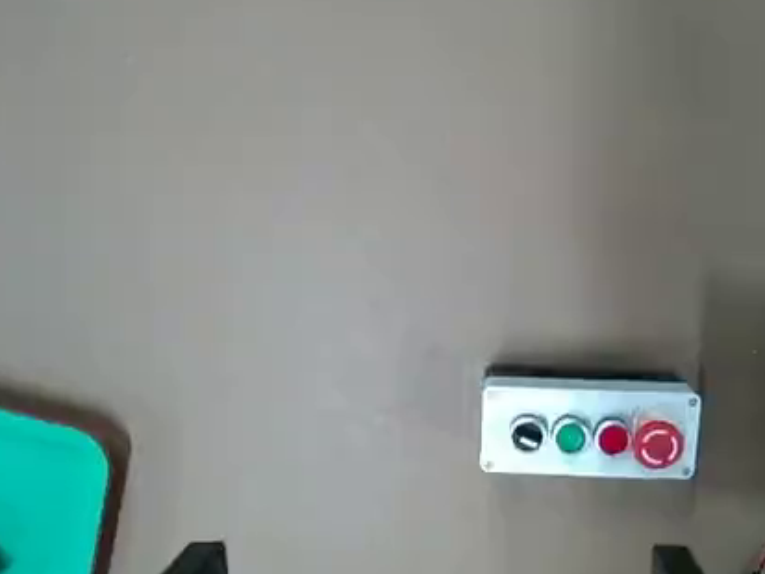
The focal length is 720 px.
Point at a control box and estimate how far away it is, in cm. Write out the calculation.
Pixel: (625, 428)
Endpoints: (483, 423), (698, 431)
Apparent span = sqrt((698 - 483)^2 + (431 - 423)^2) = 215 px
Physical span: about 16.8 cm
Depth = focal length * physical span / apparent span = 720 * 16.8 / 215 = 56.3 cm
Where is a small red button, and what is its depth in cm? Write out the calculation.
Pixel: (658, 443)
Endpoints: (634, 445), (682, 445)
Apparent span = 682 - 634 = 48 px
Physical span: about 3.7 cm
Depth = focal length * physical span / apparent span = 720 * 3.7 / 48 = 55.5 cm
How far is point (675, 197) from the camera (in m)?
0.60
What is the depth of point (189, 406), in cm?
63.5
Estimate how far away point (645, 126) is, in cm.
58.7
